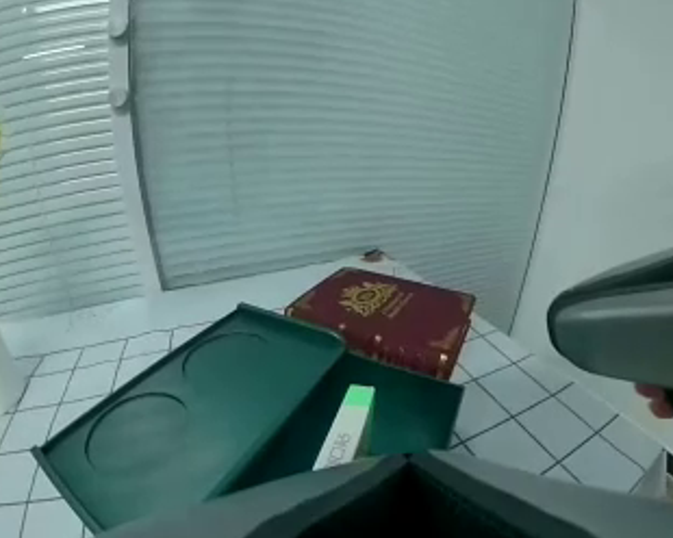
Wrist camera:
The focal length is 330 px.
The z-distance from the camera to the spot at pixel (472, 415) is 11.8 in.
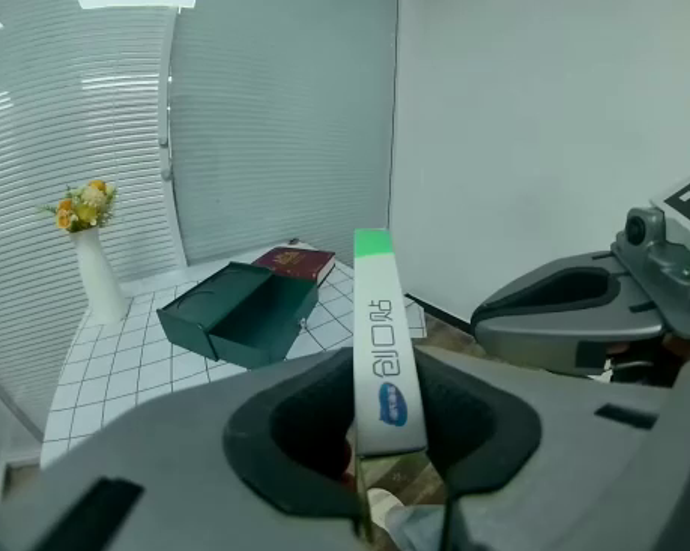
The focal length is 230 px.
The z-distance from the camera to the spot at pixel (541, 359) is 3.7 in.
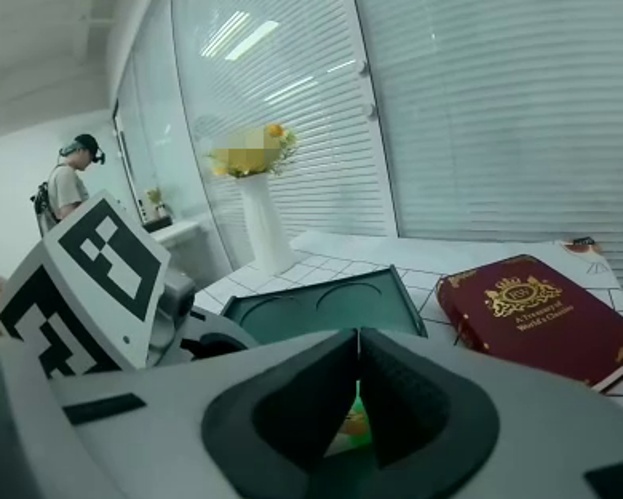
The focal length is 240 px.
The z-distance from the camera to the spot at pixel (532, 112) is 11.5 in.
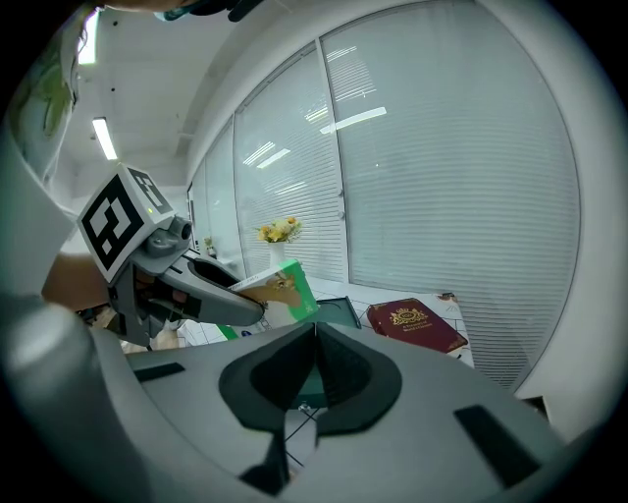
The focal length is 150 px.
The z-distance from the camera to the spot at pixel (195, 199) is 93.5 in.
